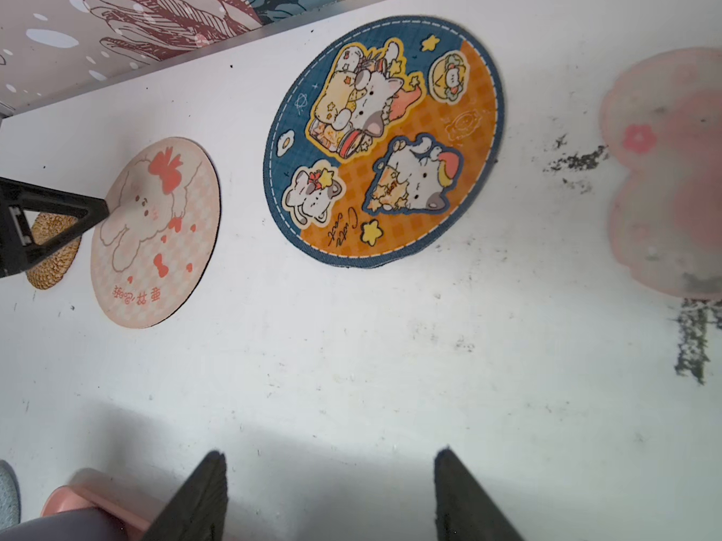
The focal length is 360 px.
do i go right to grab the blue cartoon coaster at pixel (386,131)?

Yep

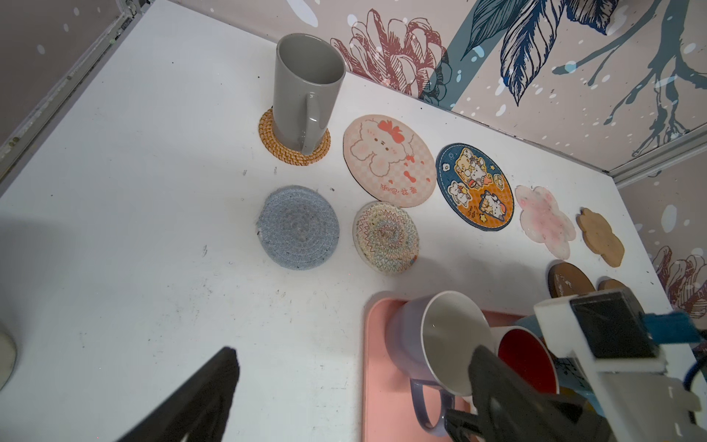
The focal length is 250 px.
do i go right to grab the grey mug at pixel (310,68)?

Nope

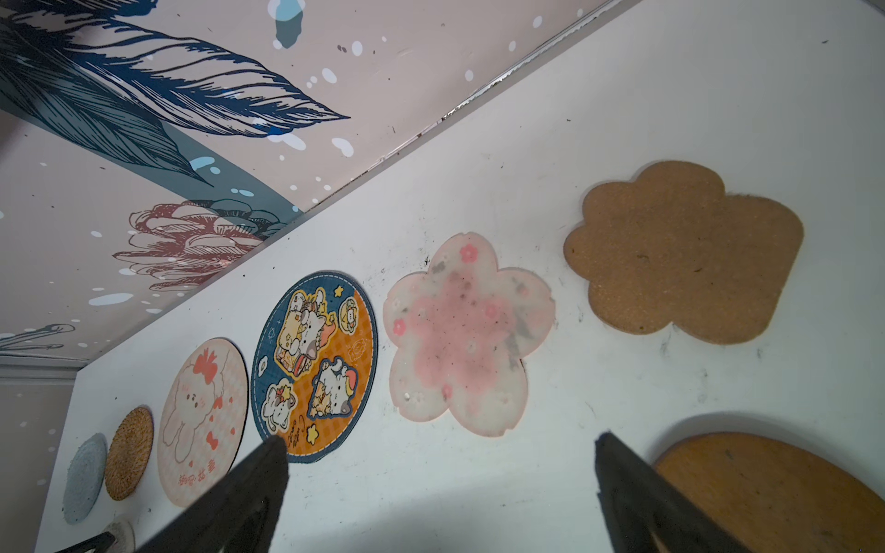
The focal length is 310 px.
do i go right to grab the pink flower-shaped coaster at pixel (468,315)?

Yep

